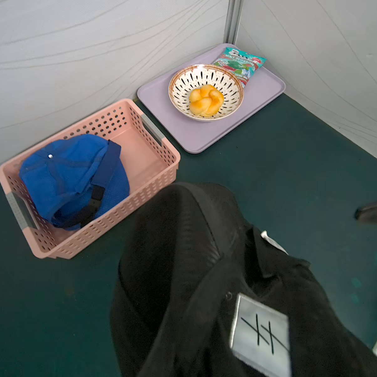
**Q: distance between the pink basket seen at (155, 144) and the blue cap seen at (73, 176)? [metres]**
0.176 metres

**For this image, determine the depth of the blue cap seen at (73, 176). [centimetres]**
41.8 centimetres

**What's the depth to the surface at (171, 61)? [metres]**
0.615 metres

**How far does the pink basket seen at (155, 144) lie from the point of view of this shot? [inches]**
18.7 inches

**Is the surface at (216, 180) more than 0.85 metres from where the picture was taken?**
no

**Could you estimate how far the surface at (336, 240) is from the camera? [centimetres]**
43.6 centimetres

